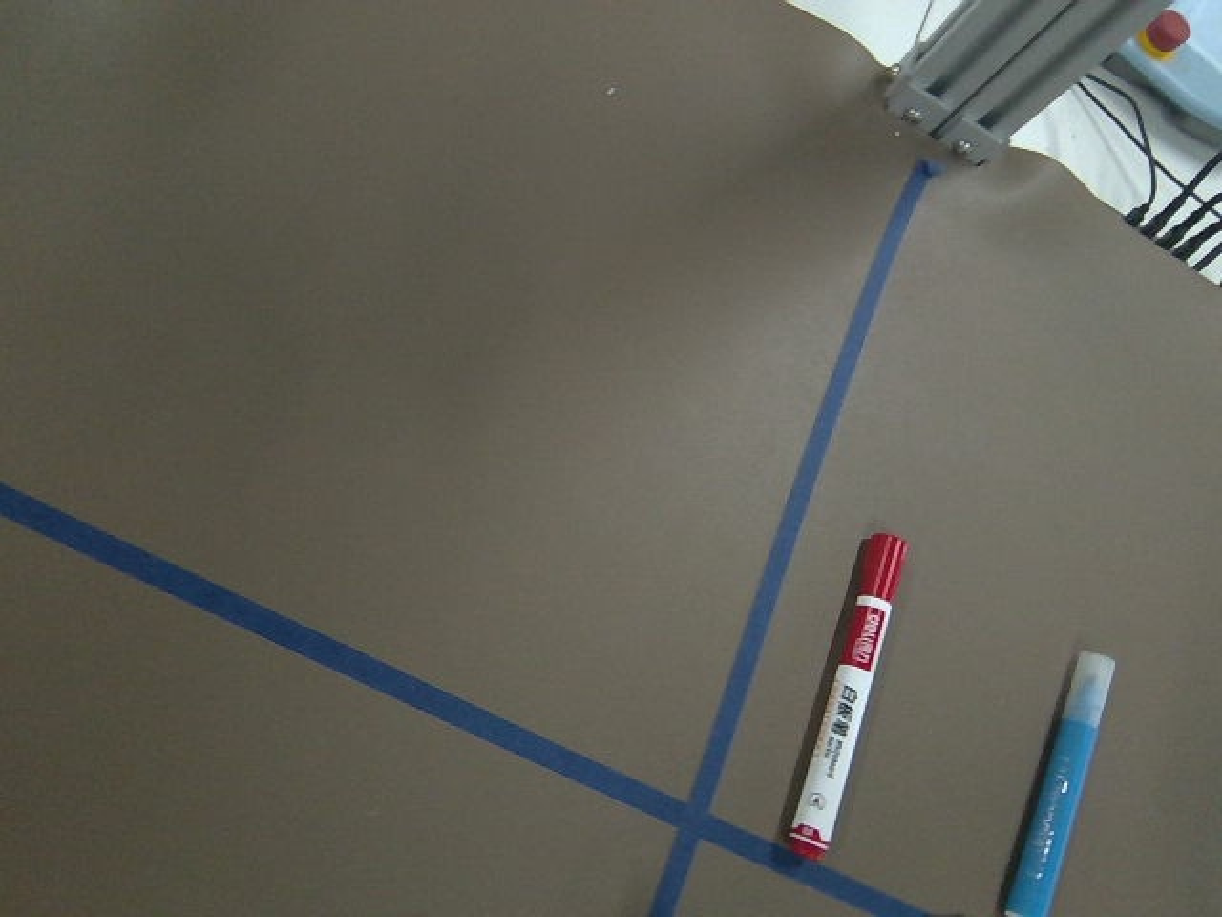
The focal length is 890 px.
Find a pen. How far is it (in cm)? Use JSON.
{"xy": [884, 553], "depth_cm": 40.3}
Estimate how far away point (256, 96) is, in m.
0.38
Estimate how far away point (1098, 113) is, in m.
0.68
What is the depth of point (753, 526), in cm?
39.8
